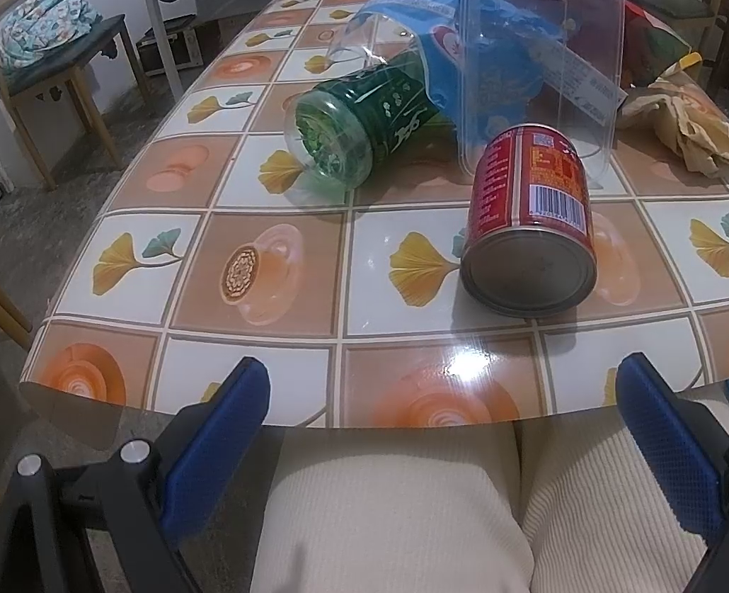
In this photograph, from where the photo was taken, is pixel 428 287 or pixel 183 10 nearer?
pixel 428 287

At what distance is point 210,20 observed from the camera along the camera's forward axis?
1165mm

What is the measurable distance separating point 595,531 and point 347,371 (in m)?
0.16

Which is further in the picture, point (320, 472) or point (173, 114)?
point (173, 114)

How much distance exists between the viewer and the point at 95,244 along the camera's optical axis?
0.27m

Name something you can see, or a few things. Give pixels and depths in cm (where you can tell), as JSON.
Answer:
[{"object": "patterned table", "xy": [272, 273], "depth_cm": 25.2}, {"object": "clear plastic box", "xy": [541, 32]}, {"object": "red can", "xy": [531, 216], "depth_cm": 17.0}, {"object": "green plastic bottle", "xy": [357, 124], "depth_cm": 24.4}, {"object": "blue bag", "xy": [435, 3], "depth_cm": 22.6}]

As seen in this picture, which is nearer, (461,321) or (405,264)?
(461,321)

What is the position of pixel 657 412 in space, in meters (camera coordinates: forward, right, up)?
(0.076, 0.061, -0.028)

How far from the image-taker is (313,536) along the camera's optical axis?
193mm

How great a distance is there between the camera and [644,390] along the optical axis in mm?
84

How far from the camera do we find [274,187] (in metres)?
0.30

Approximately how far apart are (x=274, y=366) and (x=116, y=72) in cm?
198.8

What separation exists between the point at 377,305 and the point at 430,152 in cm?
13.9

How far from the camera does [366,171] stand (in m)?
0.27

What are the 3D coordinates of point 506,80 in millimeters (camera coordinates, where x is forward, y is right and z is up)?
(279, 101, 158)

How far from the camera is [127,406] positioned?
0.664ft

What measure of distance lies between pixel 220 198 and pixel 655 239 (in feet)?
0.98

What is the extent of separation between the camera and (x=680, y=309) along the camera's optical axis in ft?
0.66
